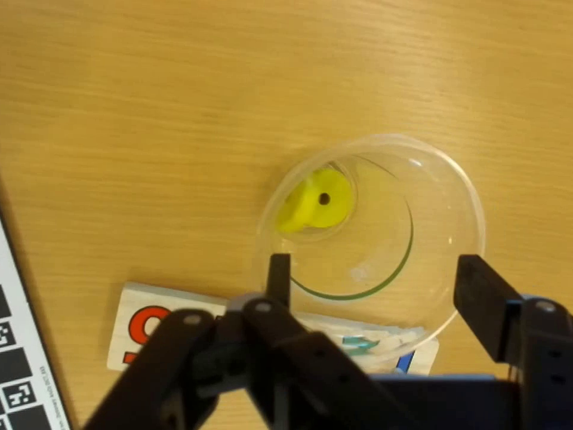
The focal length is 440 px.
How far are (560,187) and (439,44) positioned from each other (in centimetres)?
13.5

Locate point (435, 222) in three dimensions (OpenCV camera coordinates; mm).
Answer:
(100, 5, 292)

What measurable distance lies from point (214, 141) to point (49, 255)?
0.11m

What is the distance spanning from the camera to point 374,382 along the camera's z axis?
0.09 meters

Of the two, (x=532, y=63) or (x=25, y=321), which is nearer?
(x=25, y=321)

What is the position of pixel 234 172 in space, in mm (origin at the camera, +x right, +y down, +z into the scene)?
(-31, -25, 259)

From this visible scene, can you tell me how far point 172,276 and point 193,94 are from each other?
0.11 meters

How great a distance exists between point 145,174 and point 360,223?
13.5 cm

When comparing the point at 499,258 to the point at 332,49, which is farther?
the point at 499,258

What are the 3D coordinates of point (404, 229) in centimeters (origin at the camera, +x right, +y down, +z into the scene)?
(7.9, 1.0, 28.9)

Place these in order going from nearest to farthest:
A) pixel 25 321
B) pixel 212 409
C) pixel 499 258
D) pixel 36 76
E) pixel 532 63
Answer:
pixel 212 409 → pixel 36 76 → pixel 25 321 → pixel 532 63 → pixel 499 258

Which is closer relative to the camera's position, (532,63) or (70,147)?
(70,147)

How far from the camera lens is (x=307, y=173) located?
0.852 feet

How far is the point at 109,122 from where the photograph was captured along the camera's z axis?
24.0 cm

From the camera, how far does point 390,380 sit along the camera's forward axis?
0.313 ft

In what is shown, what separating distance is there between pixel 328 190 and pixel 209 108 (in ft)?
0.27

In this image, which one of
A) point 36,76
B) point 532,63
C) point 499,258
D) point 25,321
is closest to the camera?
point 36,76

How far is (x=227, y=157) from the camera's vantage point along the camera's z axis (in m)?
0.26

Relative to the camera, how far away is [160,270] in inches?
10.49

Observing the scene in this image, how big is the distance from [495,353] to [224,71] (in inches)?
7.53

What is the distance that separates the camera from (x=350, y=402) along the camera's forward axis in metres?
0.08

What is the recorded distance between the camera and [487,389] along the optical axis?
0.09 meters

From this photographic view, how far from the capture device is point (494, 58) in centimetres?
26.8
